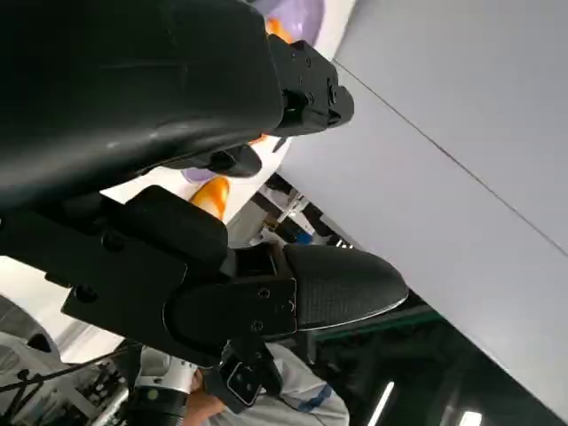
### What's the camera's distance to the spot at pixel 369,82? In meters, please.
Around 0.564 meters

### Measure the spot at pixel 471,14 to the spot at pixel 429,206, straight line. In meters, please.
Around 0.305 meters

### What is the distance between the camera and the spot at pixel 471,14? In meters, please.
Around 0.428 meters

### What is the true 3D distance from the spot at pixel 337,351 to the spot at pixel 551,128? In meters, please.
Around 3.411 meters

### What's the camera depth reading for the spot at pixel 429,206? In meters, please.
Around 0.622 meters

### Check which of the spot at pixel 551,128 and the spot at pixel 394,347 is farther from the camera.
The spot at pixel 394,347

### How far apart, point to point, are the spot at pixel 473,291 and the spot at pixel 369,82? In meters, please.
Around 0.433 meters

